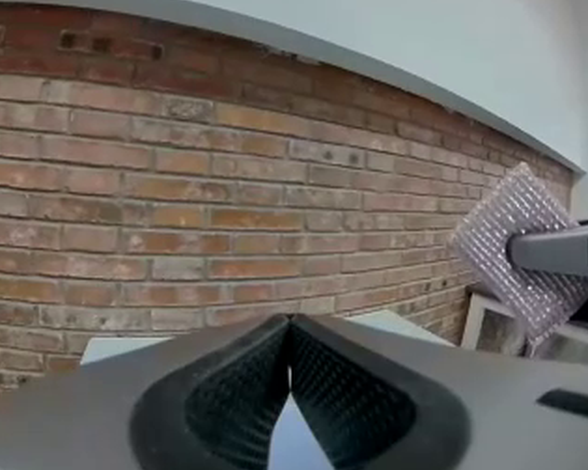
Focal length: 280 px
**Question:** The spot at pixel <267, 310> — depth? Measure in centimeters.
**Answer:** 70 cm.

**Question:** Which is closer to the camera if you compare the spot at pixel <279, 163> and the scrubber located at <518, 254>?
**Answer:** The scrubber located at <518, 254>.

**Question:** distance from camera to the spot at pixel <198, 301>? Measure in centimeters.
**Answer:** 62 cm.

